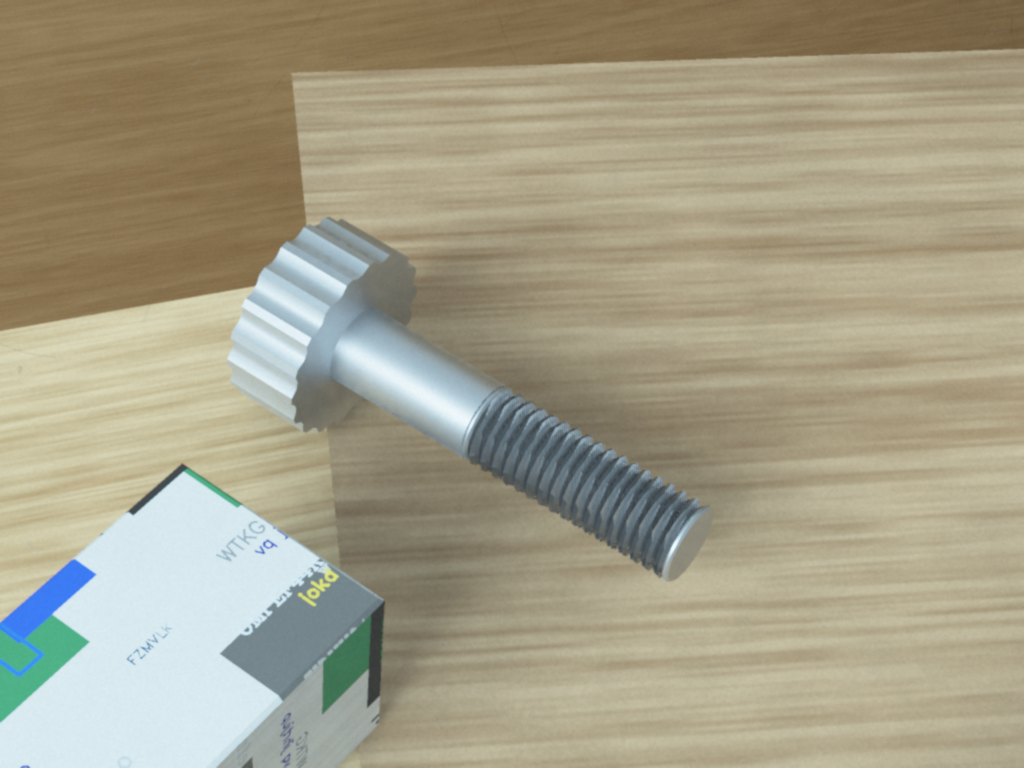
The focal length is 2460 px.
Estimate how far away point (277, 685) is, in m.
0.390
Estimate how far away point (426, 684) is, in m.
0.439
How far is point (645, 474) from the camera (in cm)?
44.2
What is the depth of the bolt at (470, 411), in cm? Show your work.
True size ≈ 9.4 cm
Endpoints: (256, 286), (701, 546)
Size in pixels = sqrt((701 - 256)^2 + (546 - 286)^2) = 515 px
Depth = focal length * true size / size in pixels = 2460 * 9.4 / 515 = 44.9 cm
